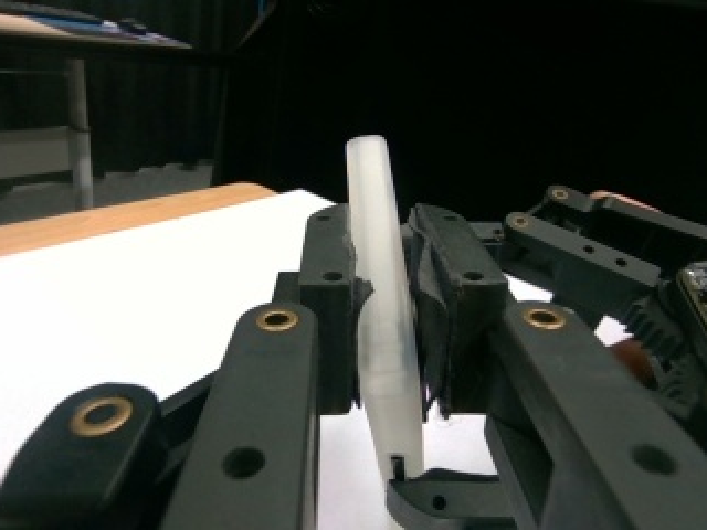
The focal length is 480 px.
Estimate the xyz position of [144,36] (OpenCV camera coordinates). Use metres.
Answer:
(-0.577, -0.632, 1.315)

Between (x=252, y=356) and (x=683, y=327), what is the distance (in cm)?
13.3

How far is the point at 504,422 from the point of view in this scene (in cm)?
7.8

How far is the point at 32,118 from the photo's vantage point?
1705 mm

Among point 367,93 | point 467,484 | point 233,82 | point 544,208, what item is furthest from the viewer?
point 233,82

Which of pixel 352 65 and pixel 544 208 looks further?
pixel 352 65

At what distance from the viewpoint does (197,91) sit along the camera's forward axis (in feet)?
7.837

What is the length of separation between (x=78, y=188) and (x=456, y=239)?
1.865 m

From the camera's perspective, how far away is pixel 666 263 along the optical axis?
0.160 meters

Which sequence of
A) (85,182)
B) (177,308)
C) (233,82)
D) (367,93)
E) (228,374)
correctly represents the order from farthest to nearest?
(85,182)
(233,82)
(367,93)
(177,308)
(228,374)

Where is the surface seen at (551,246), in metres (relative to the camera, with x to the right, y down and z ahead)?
(0.065, -0.006, 0.158)

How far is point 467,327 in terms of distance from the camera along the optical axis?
0.262 feet

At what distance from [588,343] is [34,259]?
42.5 centimetres

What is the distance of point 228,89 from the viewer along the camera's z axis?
1.379m

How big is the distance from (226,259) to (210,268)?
0.87 inches

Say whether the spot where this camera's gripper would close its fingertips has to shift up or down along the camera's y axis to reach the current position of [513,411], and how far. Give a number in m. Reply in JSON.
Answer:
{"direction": "down", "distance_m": 0.021}

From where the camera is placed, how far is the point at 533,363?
63mm

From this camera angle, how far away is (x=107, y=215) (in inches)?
20.33

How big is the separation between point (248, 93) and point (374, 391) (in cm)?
144.3

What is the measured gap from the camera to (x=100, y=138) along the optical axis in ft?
7.002

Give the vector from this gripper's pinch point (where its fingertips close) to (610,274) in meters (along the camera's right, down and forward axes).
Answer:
(0.072, 0.001, 0.040)

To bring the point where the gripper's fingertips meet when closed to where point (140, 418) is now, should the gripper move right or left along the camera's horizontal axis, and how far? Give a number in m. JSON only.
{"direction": "left", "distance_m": 0.035}

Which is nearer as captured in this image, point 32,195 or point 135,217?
point 135,217

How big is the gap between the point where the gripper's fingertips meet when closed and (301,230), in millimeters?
424

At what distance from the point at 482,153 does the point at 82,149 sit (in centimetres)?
133.8

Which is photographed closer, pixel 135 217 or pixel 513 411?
pixel 513 411

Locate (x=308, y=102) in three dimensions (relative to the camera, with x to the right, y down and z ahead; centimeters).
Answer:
(-12.9, -46.4, 137.0)
